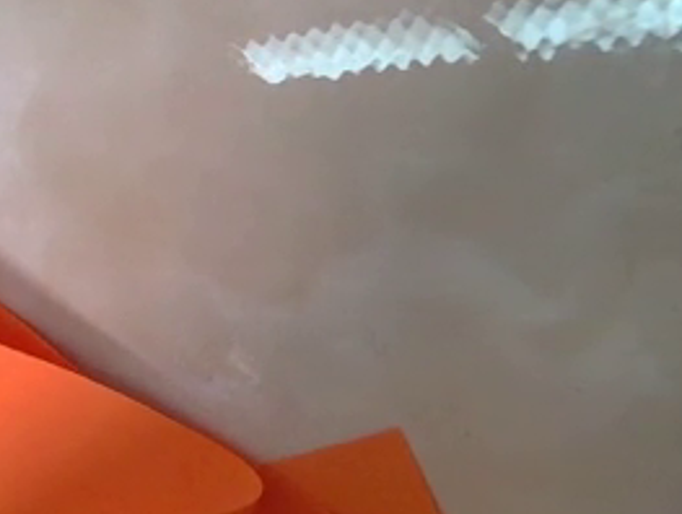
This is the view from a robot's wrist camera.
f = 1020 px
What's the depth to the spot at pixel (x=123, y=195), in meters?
Close to 0.088 m.
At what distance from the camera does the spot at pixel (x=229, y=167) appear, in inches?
Around 3.2 in.
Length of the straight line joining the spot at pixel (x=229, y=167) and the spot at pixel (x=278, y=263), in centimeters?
About 0.9 cm.
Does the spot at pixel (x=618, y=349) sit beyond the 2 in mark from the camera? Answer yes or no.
yes
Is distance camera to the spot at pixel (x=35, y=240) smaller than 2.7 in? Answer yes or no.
no
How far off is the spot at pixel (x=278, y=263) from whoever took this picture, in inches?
Somewhere near 3.2 in.
